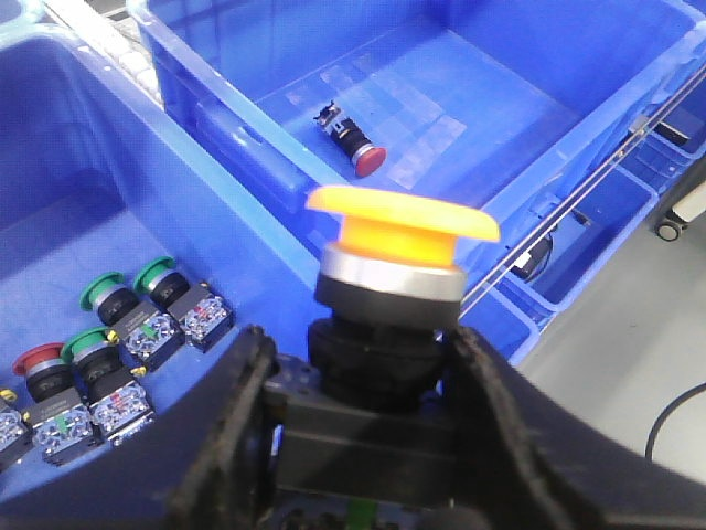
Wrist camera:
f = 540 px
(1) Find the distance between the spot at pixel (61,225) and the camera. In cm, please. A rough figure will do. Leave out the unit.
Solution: 47
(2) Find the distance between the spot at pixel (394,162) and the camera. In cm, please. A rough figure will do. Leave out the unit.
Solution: 58
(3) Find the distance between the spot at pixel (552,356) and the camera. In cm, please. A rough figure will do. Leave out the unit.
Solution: 135
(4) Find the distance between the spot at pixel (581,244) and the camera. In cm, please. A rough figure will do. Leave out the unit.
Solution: 128
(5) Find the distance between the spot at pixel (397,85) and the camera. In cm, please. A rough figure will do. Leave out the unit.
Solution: 65
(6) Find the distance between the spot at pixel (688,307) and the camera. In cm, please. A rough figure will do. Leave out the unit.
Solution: 146
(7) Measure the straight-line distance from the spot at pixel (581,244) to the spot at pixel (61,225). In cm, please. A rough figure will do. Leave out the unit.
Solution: 113
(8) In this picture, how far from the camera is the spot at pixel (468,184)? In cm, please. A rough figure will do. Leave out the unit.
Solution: 58
